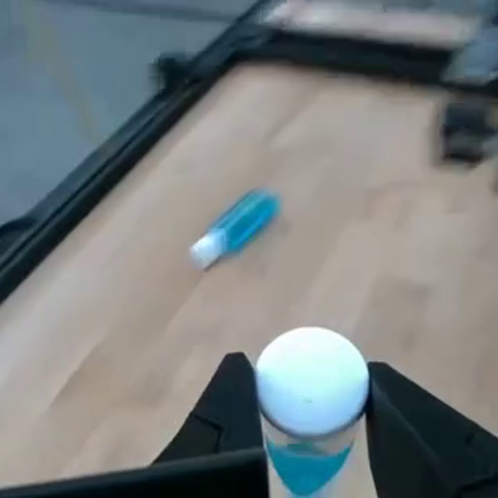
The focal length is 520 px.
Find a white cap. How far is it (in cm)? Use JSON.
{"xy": [208, 248], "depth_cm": 45.3}
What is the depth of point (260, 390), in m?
0.10
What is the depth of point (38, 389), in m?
0.40
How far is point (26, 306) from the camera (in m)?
0.46
